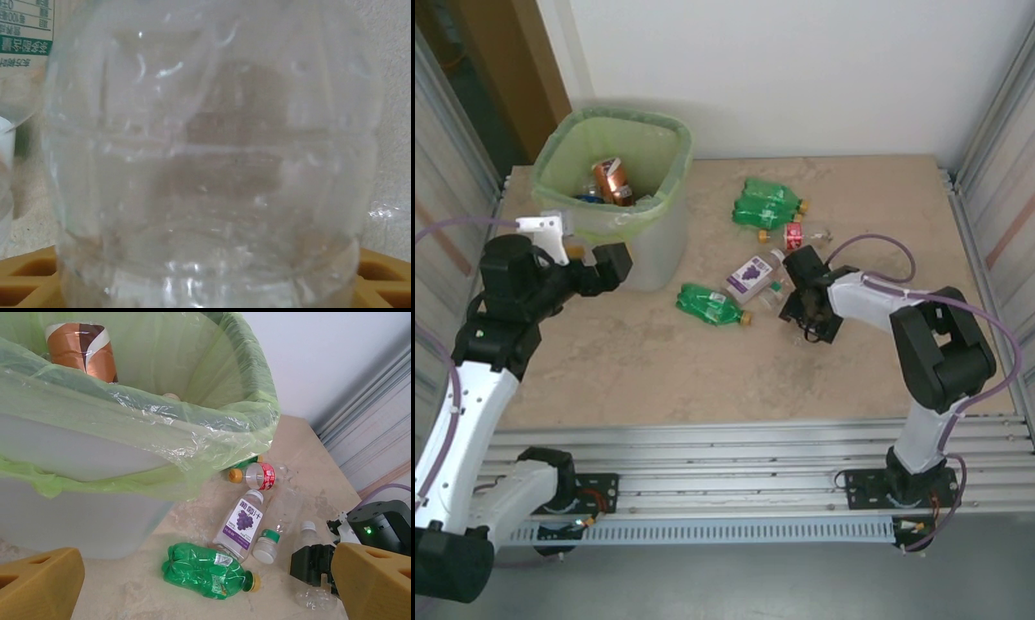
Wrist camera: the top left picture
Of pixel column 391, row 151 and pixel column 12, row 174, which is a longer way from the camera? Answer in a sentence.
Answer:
When pixel column 391, row 151 and pixel column 12, row 174 are compared by camera distance, the farther is pixel column 12, row 174.
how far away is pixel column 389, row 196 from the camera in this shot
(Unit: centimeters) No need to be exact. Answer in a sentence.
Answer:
The range from the camera to pixel column 389, row 196 is 8 centimetres.
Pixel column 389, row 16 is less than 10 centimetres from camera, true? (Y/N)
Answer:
Y
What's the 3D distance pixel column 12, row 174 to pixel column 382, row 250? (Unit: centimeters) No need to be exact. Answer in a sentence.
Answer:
Pixel column 12, row 174 and pixel column 382, row 250 sit about 15 centimetres from each other.
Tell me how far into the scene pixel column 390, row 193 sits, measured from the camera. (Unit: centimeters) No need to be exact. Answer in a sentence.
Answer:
By my estimate, pixel column 390, row 193 is 8 centimetres from the camera.
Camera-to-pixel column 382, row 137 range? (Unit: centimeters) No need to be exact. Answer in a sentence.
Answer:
Pixel column 382, row 137 lies at roughly 8 centimetres from the camera.
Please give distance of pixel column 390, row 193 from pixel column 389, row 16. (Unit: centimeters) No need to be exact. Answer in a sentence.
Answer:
The direct distance between pixel column 390, row 193 and pixel column 389, row 16 works out to 5 centimetres.
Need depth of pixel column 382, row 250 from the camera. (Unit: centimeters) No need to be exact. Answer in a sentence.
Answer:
By my estimate, pixel column 382, row 250 is 9 centimetres from the camera.
